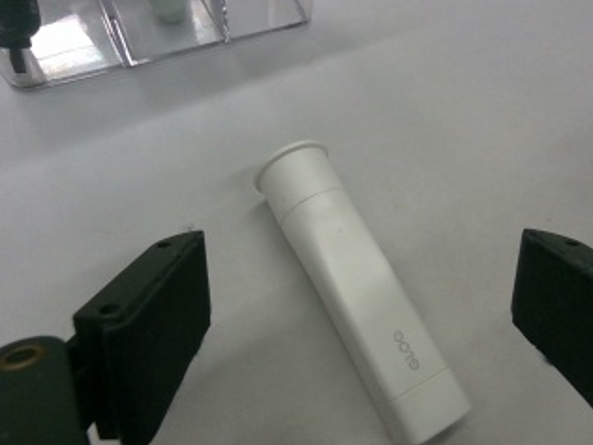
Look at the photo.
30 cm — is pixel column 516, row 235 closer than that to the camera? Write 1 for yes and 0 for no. 1
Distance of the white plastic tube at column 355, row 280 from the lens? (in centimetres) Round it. Roughly 11 cm
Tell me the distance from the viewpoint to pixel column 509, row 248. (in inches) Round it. Roughly 6 in
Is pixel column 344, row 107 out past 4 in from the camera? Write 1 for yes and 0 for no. 1
